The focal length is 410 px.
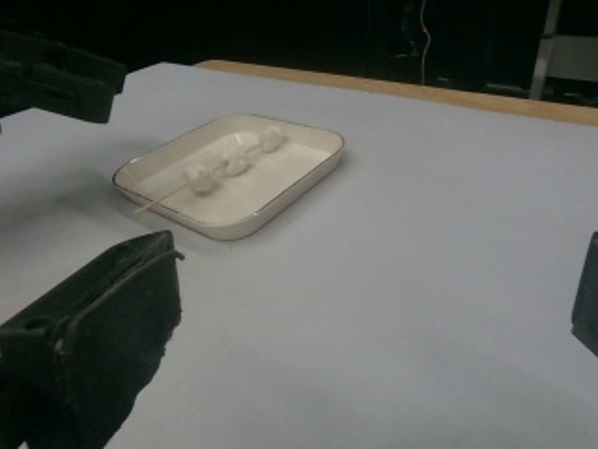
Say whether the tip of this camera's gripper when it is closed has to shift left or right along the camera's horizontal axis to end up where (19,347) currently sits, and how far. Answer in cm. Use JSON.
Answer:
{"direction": "left", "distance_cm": 5.6}

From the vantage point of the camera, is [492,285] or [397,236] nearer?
[492,285]

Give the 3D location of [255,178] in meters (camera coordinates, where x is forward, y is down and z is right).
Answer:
(0.337, -0.037, -0.035)

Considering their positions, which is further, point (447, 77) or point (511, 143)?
point (447, 77)

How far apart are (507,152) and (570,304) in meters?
0.166

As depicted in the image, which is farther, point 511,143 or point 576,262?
point 511,143

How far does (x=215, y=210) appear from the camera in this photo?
0.307m

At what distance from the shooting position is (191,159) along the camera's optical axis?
382 mm

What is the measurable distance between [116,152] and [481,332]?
0.374m

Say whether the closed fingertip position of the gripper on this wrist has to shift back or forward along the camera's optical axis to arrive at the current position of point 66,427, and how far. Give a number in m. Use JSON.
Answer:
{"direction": "back", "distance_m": 0.049}

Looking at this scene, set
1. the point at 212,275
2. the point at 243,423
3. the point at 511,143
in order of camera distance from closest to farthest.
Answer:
the point at 243,423 < the point at 212,275 < the point at 511,143

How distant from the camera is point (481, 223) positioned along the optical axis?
0.256 m

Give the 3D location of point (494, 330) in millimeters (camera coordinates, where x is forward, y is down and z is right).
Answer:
(191, 52, 96)

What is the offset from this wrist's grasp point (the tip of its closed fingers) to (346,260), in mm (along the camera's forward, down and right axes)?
(135, 16, 11)

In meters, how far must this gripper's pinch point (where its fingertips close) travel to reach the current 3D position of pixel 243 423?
0.109

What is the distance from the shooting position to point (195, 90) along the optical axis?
1.820ft

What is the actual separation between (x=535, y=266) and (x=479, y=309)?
1.94 inches

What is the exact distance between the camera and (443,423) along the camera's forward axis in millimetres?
160

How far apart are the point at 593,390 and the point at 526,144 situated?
22.8 centimetres

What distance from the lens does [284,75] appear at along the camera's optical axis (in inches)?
24.59

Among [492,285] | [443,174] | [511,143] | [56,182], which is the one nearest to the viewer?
[492,285]

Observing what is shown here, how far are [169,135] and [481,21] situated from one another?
157.0cm

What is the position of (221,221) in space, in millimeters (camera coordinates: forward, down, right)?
(294, -2, -54)

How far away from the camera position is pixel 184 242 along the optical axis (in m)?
0.283

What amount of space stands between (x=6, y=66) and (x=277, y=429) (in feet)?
0.812

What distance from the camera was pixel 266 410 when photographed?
17.7 centimetres

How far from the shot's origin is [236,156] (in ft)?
1.204
